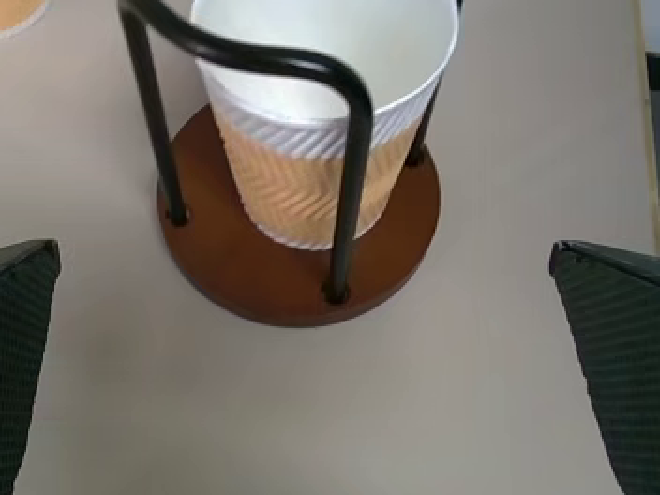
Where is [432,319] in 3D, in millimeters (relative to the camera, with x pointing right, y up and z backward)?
(34, -25, -263)

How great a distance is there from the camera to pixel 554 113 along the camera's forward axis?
1.010ft

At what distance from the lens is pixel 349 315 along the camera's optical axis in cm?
26.0

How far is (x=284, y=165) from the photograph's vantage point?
208mm

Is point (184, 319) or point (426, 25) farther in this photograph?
point (184, 319)

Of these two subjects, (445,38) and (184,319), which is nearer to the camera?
(445,38)

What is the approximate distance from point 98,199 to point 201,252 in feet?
0.169

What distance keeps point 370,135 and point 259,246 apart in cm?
9.7

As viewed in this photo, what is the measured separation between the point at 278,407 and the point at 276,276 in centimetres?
4.5

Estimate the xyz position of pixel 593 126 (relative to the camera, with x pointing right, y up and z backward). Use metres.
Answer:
(0.103, 0.048, -0.306)

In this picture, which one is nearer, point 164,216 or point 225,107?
point 225,107

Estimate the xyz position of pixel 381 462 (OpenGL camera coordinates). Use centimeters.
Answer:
(1.5, -6.7, -24.0)

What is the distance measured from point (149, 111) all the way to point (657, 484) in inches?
6.57

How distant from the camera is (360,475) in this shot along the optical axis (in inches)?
9.38

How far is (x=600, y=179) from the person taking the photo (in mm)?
293

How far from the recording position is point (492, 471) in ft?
0.790

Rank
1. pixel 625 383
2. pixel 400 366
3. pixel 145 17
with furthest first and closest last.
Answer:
pixel 400 366 > pixel 145 17 > pixel 625 383

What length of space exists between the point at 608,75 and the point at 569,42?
0.023m

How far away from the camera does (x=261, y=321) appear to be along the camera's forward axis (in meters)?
0.259

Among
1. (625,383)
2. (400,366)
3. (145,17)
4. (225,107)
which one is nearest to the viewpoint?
(625,383)

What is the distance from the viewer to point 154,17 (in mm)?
159

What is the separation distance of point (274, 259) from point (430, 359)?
6.2 cm

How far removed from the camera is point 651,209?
28.8 cm
